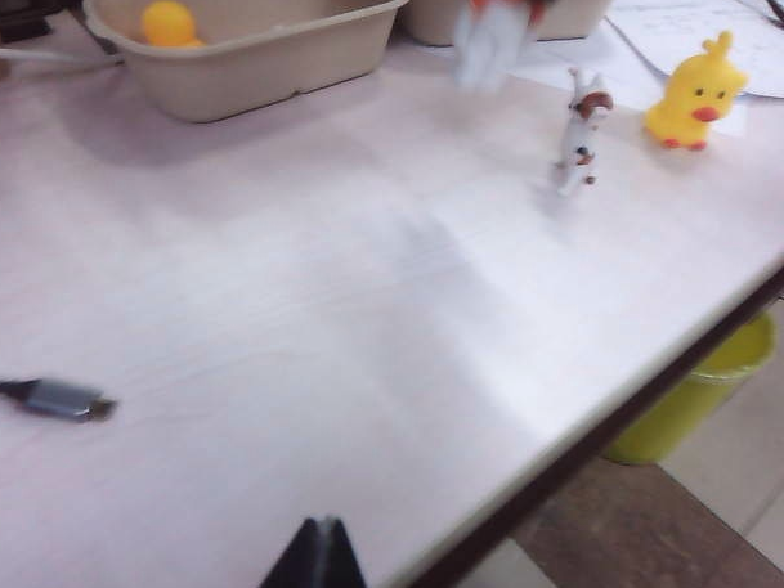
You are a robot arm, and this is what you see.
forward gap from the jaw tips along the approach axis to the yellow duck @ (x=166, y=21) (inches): 11.7
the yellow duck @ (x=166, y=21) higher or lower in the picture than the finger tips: higher
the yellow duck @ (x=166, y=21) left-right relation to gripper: left
